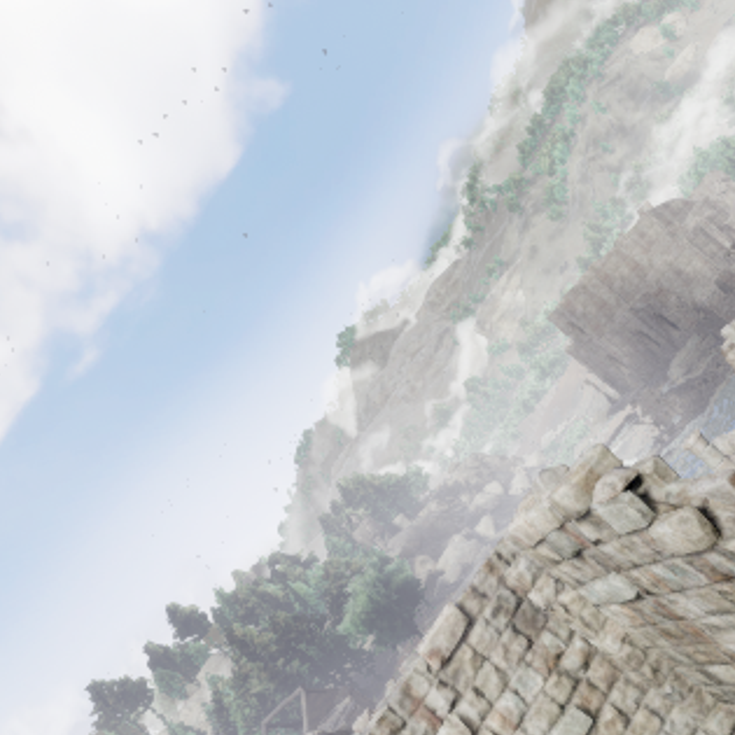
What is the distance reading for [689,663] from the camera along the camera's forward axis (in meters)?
8.95

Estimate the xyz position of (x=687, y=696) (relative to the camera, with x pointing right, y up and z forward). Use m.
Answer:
(4.33, -4.47, 9.34)

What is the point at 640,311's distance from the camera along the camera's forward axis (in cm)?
7043

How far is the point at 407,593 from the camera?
6765 centimetres

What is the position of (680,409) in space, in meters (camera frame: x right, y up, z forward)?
(27.40, -4.10, 63.81)

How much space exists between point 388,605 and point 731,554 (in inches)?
2466

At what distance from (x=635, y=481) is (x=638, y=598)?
1973mm

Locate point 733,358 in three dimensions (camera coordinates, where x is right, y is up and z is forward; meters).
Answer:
(9.61, 0.10, 19.23)

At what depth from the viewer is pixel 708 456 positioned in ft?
60.0

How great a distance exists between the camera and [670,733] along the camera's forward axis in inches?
372

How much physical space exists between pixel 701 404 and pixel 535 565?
174ft

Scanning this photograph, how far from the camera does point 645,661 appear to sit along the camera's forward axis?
950 cm

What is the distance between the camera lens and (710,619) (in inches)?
303

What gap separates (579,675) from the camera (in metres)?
9.69

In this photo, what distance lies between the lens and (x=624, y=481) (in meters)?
7.41

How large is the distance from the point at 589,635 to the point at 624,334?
70709 millimetres
